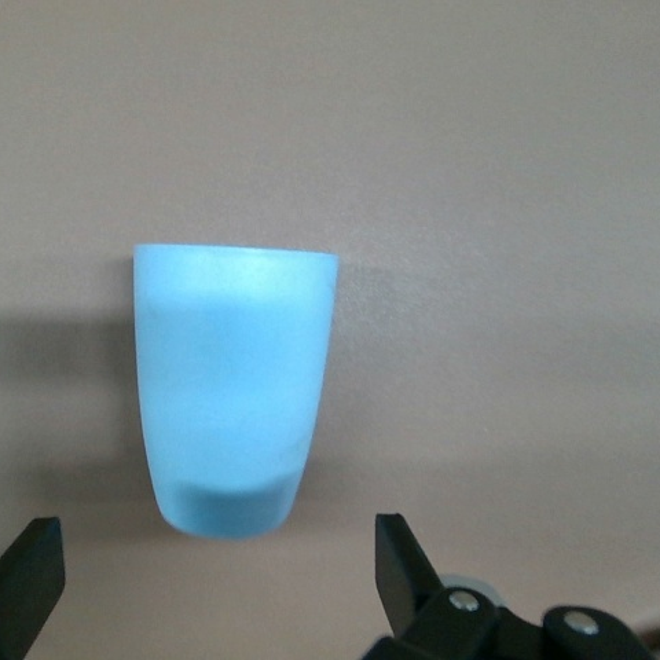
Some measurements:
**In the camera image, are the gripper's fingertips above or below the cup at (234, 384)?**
below

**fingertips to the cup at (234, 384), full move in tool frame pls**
0.2 inches to the right, then 1.6 inches up, then 0.8 inches forward

